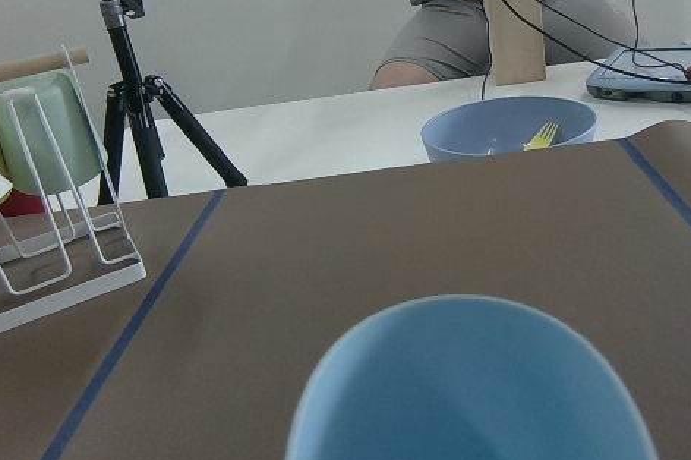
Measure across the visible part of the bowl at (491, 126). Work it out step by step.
Physical span ≈ 19.7 cm
Opposite edges: (421, 136), (594, 113)
Span in pixels = √((594 - 421)² + (136 - 113)²) = 175 px
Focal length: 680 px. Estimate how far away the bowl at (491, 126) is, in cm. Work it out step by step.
Distance from the camera = focal length × physical span / span in pixels = 680 × 19.7 / 175 = 76.5 cm
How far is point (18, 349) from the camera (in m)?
0.460
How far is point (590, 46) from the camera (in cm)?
146.1
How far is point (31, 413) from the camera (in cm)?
39.6
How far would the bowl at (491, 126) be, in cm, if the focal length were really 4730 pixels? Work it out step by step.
Distance from the camera = focal length × physical span / span in pixels = 4730 × 19.7 / 175 = 532.5 cm
